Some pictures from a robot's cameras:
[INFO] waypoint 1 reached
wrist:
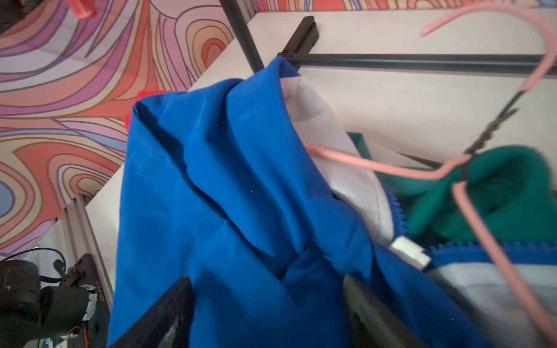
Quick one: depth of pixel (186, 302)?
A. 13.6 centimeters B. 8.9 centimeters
B.
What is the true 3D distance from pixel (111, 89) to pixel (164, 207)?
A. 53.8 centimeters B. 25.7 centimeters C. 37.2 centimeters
A.
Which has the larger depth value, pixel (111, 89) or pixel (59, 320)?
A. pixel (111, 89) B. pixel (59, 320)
A.
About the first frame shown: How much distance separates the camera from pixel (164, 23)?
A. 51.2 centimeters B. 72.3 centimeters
A.
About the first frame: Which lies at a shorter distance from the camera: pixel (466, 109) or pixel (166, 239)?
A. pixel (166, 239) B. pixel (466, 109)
A.
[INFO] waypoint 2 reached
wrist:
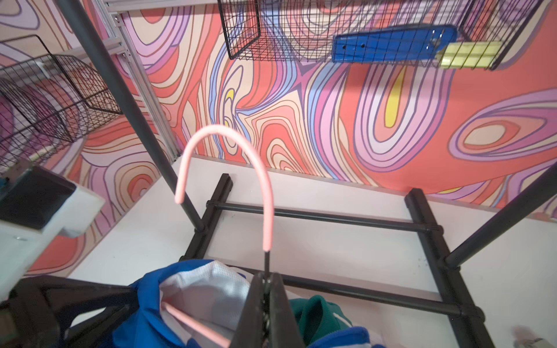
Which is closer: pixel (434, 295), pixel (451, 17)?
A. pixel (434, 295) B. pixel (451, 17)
B.
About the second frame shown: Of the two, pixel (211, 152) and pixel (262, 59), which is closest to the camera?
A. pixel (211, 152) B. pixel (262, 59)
B.
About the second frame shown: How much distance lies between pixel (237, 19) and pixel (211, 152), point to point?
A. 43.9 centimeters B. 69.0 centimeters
A.
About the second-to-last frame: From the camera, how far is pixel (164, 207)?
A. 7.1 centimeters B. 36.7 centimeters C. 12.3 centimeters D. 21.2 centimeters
C.
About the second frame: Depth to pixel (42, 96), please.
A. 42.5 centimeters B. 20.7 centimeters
A.
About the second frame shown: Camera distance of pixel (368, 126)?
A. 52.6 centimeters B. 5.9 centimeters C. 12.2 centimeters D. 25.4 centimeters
A.
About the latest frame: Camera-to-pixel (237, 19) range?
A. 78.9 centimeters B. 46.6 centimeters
B.
